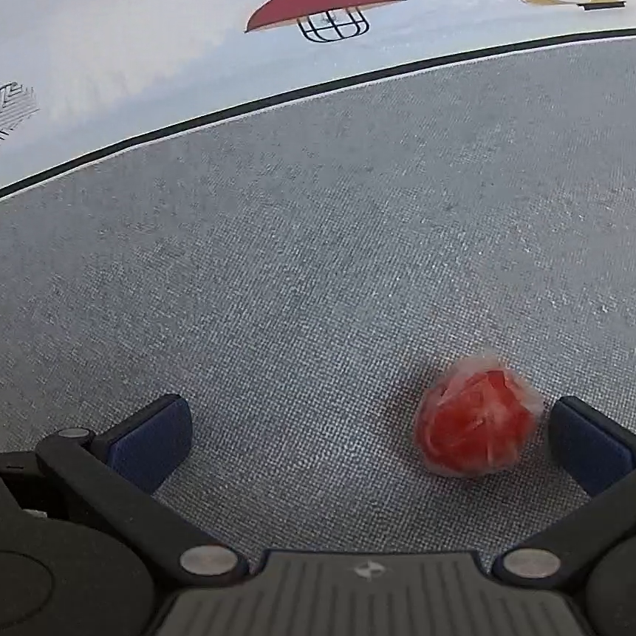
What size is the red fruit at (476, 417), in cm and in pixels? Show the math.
Physical size ≈ 3.0 cm
Edges: (447, 475), (502, 366)
Size in the image = √((502 − 447)² + (475 − 366)²) = 122 px
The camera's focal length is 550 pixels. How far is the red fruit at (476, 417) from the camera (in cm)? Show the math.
Depth = focal length × physical size ÷ size in the image = 550 × 3.0 ÷ 122 = 13.5 cm
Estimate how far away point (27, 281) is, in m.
0.167
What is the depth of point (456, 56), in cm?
23.0
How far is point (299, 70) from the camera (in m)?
0.223
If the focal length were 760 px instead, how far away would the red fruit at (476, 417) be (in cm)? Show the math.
Depth = focal length × physical size ÷ size in the image = 760 × 3.0 ÷ 122 = 18.7 cm
